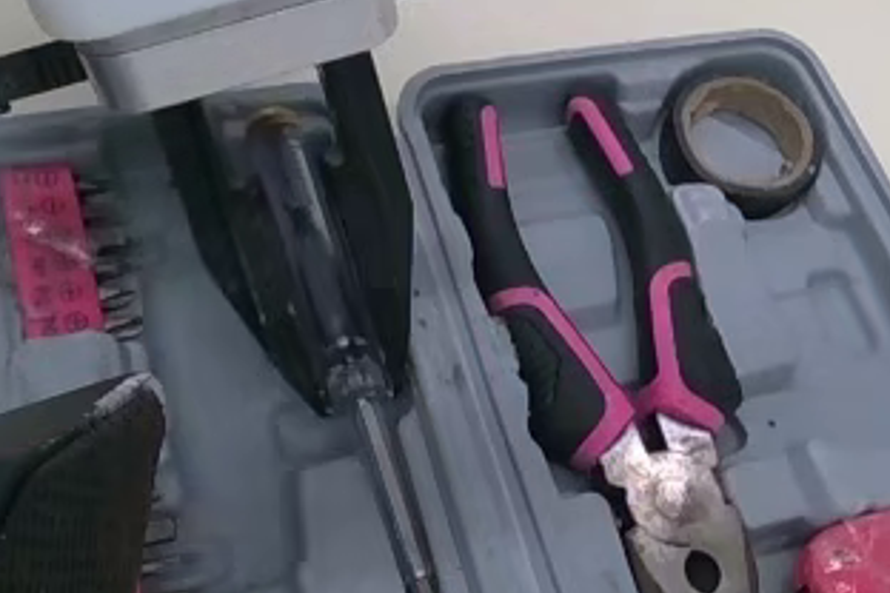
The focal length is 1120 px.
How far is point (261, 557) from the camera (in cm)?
21.8
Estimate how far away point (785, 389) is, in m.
0.257
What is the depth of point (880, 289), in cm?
27.3
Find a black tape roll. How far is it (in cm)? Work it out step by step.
Location: (706, 98)
Edges: (669, 109), (814, 176)
Span in the image = √((814 - 669)² + (176 - 109)²) = 160 px
Physical span ≈ 4.1 cm
Distance from the camera = focal length × physical span / span in the image = 1120 × 4.1 / 160 = 28.7 cm
